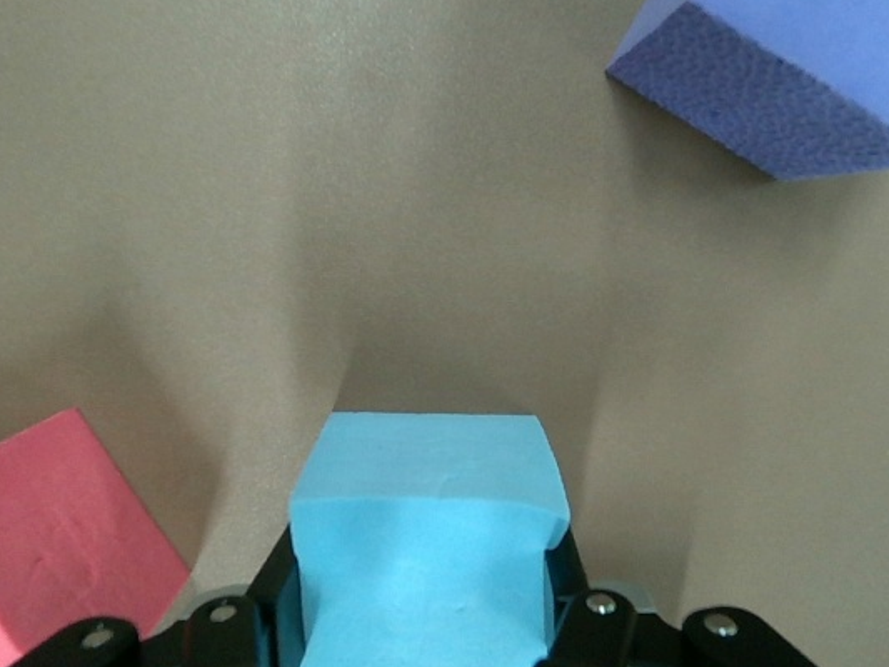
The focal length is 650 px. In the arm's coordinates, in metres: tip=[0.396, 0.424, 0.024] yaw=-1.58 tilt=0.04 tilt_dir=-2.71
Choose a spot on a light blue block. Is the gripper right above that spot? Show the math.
Light blue block: at (426, 552)
Going straight down, the gripper lands at: (428, 545)
Gap right in the picture ≈ 0.001 m
Gap up in the picture ≈ 0.017 m
Picture right, in the arm's axes = (cos(yaw), sin(yaw)) = (cos(-1.58), sin(-1.58)) = (-0.009, -1.000)
Picture up, in the arm's axes = (-sin(yaw), cos(yaw)) = (1.000, -0.009)
Move = gap right · picture right + gap up · picture up = 0.001 · (-0.009, -1.000) + 0.017 · (1.000, -0.009) = (0.017, -0.001) m
Target = tip + move = (0.396, 0.424) + (0.017, -0.001) = (0.413, 0.423) m
Distance to move = √(0.017² + (-0.001)²) = 0.017 m
Lined up (within 0.02 m)? 0.017 < 0.02, so yes
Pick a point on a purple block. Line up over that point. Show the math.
Purple block: at (816, 40)
Going straight down, the gripper lands at: (428, 545)
Gap right in the picture ≈ 0.077 m
Gap up in the picture ≈ 0.116 m
Picture right, in the arm's axes = (cos(yaw), sin(yaw)) = (cos(-1.58), sin(-1.58)) = (-0.009, -1.000)
Picture up, in the arm's axes = (-sin(yaw), cos(yaw)) = (1.000, -0.009)
Move = gap right · picture right + gap up · picture up = 0.077 · (-0.009, -1.000) + 0.116 · (1.000, -0.009) = (0.115, -0.078) m
Target = tip + move = (0.396, 0.424) + (0.115, -0.078) = (0.511, 0.346) m
Distance to move = √(0.115² + (-0.078)²) = 0.139 m
Already lined up (within 0.02 m)? 0.139 ≥ 0.02, so no
